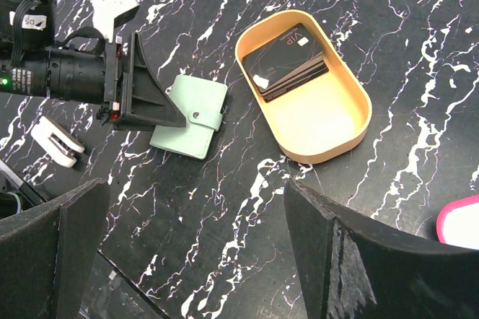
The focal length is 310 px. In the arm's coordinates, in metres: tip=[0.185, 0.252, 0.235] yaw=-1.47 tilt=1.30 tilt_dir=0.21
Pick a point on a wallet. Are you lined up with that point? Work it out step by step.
Wallet: pixel (196, 94)
Spot straight below the gripper: (280, 239)
Offset right in the image ≈ -0.088 m
Offset up in the image ≈ 0.189 m
Image right, in the arm's axes = (cos(yaw), sin(yaw)) = (cos(-1.47), sin(-1.47)) = (0.101, -0.995)
Image up, in the arm's axes = (-sin(yaw), cos(yaw)) = (0.995, 0.101)
Move = offset right × image right + offset up × image up = -0.088 × (0.101, -0.995) + 0.189 × (0.995, 0.101) = (0.179, 0.107) m
New position = tip + move = (0.185, 0.252) + (0.179, 0.107) = (0.364, 0.359) m
Length of the move = √(0.179² + 0.107²) = 0.209 m
Lined up (within 0.02 m)? 0.209 ≥ 0.02, so no
